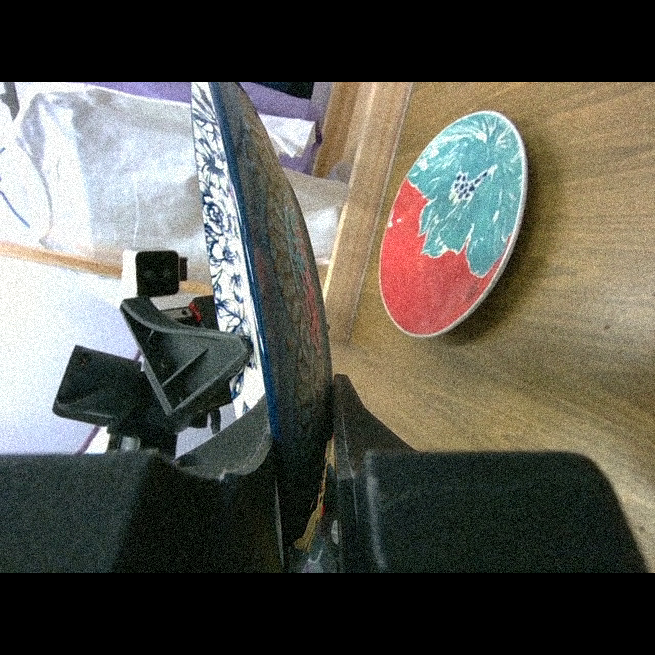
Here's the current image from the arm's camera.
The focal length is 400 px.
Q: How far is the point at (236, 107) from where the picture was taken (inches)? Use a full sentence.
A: By my estimate, the point at (236, 107) is 4.0in from the camera.
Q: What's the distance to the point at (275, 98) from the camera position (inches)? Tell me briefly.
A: From the lens, the point at (275, 98) is about 21.2in away.
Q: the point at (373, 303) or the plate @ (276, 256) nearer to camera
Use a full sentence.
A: In the depth comparison of the point at (373, 303) and the plate @ (276, 256), the closer one is the plate @ (276, 256).
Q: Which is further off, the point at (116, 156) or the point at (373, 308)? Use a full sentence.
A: Between the point at (373, 308) and the point at (116, 156), the one that lies farther from the camera is the point at (373, 308).
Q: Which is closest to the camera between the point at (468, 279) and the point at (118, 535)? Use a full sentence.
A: Measured from the camera, the closer of the point at (468, 279) and the point at (118, 535) is the point at (118, 535).
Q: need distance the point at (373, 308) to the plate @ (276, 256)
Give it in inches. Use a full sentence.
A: The distance from the point at (373, 308) to the plate @ (276, 256) is 17.9in.
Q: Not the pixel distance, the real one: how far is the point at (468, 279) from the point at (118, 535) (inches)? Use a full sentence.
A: Between the point at (468, 279) and the point at (118, 535), the distance is 14.1in.
